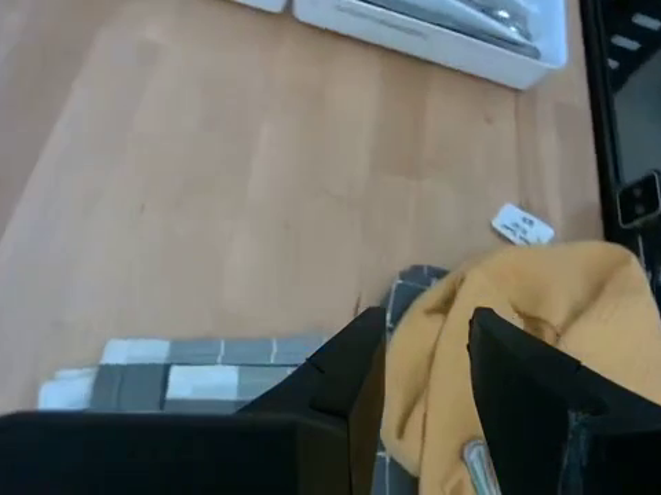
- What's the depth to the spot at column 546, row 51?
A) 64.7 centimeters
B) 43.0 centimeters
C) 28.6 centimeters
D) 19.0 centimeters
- B) 43.0 centimeters
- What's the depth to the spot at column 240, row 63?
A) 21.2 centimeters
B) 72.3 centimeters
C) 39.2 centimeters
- C) 39.2 centimeters
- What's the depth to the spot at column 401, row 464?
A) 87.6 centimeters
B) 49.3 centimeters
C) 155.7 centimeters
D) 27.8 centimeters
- D) 27.8 centimeters
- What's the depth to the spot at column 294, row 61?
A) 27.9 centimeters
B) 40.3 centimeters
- B) 40.3 centimeters
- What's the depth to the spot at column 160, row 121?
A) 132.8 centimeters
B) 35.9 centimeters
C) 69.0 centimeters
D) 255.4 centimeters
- B) 35.9 centimeters
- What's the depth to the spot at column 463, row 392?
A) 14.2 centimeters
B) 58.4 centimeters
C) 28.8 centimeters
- C) 28.8 centimeters
